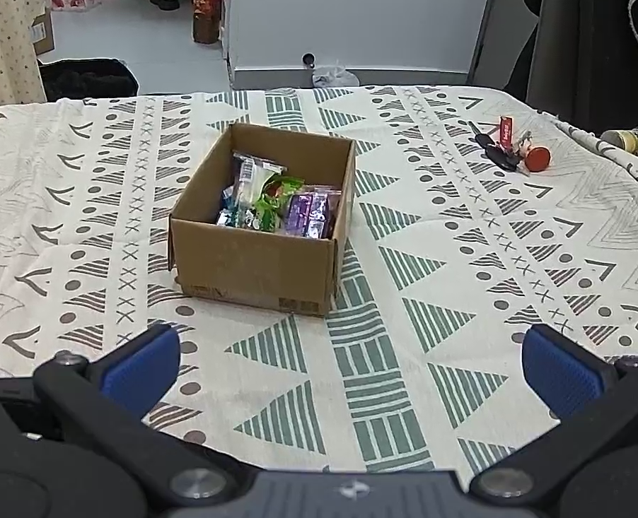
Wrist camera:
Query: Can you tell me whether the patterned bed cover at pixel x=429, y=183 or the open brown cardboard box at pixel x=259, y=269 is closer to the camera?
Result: the open brown cardboard box
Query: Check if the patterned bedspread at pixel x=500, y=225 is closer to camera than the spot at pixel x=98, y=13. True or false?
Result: true
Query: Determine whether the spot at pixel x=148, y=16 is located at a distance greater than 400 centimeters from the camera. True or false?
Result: false
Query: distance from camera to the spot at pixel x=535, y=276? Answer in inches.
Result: around 23 inches
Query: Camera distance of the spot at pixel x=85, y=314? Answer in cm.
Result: around 50 centimeters
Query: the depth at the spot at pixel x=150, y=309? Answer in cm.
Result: around 51 centimeters
